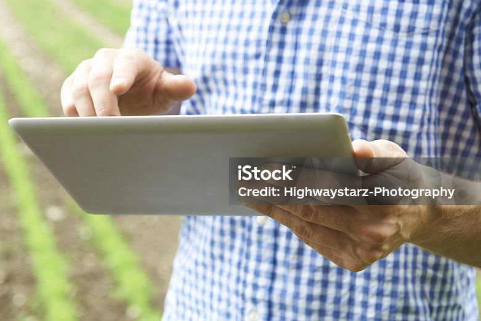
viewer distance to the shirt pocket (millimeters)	835
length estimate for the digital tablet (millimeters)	224
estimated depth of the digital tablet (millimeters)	695
